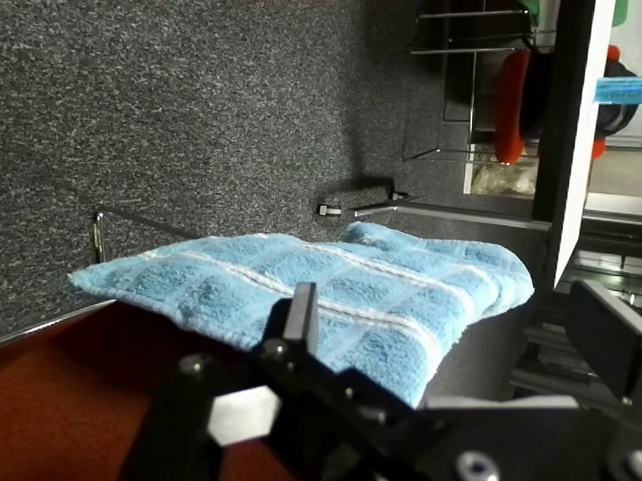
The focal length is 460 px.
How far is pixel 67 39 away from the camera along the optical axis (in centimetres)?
78.4

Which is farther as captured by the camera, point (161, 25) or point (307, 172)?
point (307, 172)

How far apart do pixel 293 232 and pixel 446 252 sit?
2.963 feet

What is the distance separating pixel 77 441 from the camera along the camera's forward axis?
0.233 metres

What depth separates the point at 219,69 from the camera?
106.2 cm

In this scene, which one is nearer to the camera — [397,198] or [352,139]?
[352,139]

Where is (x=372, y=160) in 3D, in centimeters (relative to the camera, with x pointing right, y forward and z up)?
(19.9, 174.8, 30.7)

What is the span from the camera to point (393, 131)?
6.135 feet

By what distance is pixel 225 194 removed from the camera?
1.132 m

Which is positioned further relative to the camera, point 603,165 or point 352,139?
point 603,165

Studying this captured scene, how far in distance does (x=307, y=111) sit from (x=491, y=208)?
2.084 metres

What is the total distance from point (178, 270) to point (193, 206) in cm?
81.1

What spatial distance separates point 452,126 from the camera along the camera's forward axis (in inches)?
97.25

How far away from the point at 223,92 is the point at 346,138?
1.922ft

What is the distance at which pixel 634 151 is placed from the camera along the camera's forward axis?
274.8 cm

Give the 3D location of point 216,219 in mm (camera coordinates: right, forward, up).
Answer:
(-250, 1119, 51)

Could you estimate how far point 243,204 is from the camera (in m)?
1.192

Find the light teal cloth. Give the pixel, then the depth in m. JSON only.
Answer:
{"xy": [361, 287], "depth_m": 0.265}
